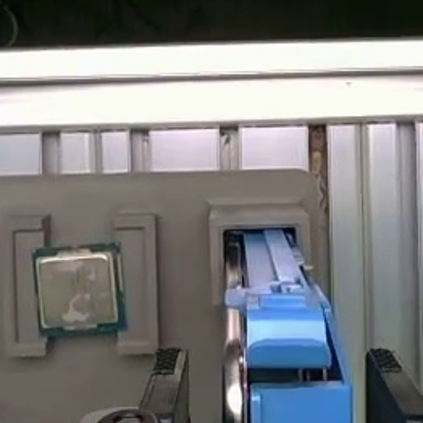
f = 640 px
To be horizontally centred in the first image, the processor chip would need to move right.
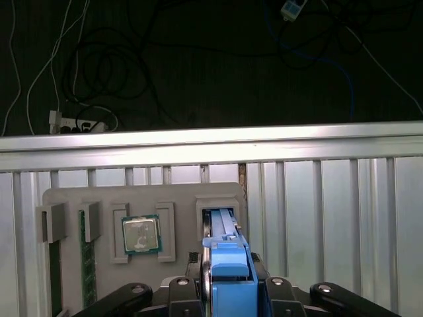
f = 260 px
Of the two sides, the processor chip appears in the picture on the left.
